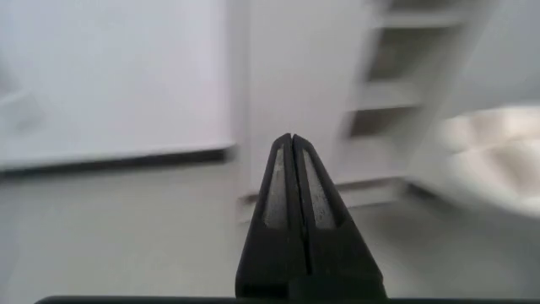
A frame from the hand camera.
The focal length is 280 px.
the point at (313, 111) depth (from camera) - 0.63 m
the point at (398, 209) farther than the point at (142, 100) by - 0.13 m
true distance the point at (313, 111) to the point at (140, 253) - 0.64 m
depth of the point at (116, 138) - 0.89 m
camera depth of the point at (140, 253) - 0.80 m
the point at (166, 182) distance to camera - 0.97 m
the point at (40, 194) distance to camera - 0.91 m
